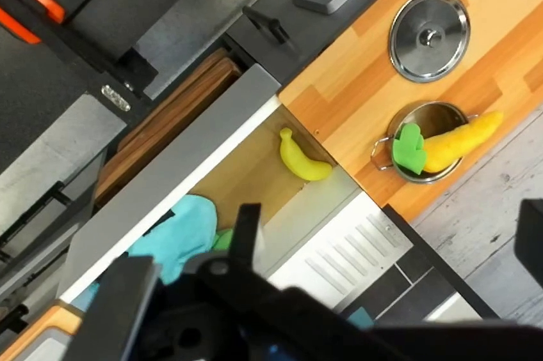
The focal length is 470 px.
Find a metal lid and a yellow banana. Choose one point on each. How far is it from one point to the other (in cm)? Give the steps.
Metal lid: pixel (414, 54), depth ~ 52.8 cm
Yellow banana: pixel (300, 160), depth ~ 63.3 cm
Offset across the image ~ 17.6 cm
Depth offset = 63.3 - 52.8 = 10.5 cm
Total distance = sqrt(offset across the image**2 + depth offset**2) = sqrt(17.6**2 + 10.5**2) = 20.5 cm
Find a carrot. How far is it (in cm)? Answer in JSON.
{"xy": [458, 144], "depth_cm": 55.8}
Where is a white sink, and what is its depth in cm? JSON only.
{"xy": [355, 250], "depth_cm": 62.1}
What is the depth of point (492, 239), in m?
0.52
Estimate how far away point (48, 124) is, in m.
0.31
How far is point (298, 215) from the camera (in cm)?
64.5
